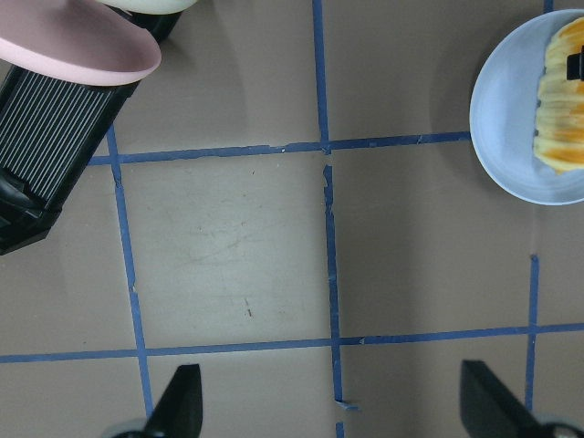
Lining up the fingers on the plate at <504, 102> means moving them 215 millimetres right and 152 millimetres up.
